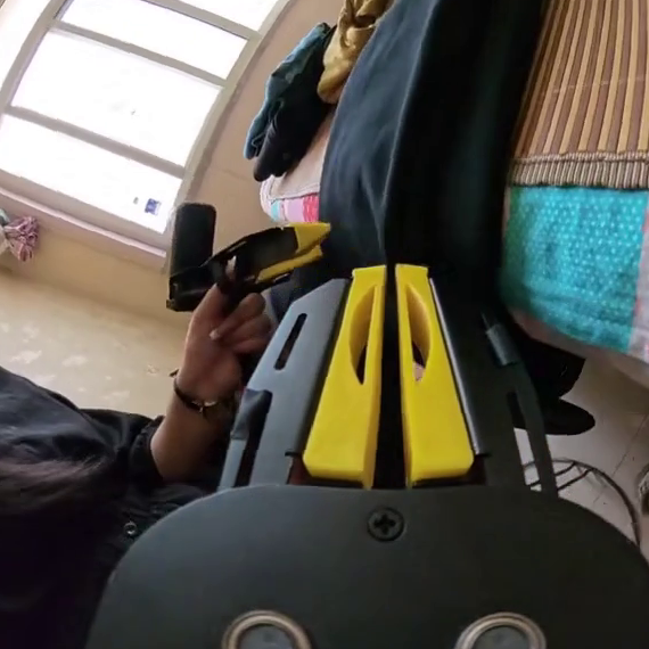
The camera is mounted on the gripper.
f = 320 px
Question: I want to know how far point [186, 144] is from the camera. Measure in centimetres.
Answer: 127.1 cm

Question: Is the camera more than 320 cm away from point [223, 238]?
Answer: no

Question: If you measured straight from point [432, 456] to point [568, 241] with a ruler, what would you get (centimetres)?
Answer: 8.8 cm

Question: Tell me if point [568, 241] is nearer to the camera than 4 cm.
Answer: no

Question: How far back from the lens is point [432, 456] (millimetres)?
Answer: 62 mm

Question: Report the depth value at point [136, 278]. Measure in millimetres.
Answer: 1284 mm

